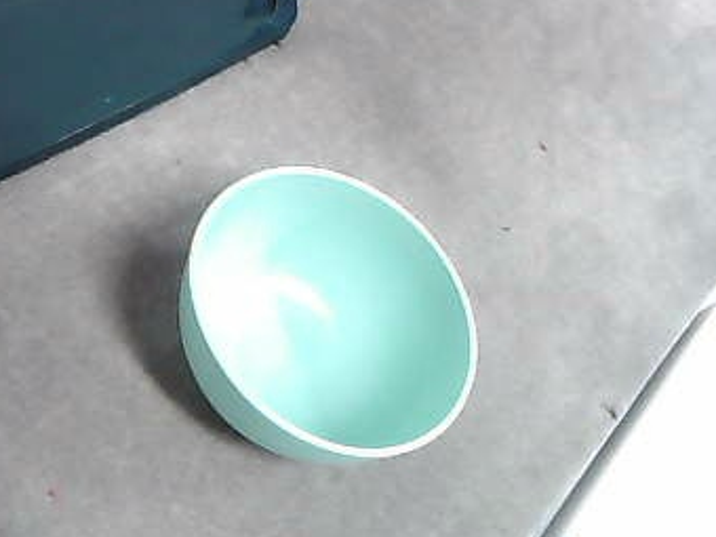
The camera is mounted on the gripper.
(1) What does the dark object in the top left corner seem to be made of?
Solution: Probably plastic
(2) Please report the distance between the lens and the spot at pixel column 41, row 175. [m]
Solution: 0.383
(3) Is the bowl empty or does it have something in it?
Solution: The bowl is empty.
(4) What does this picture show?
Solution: A light teal bowl with a pale rim sits on a mottled grey surface, with part of a dark blue-green object in the top left corner and a bright white area at the lower right.
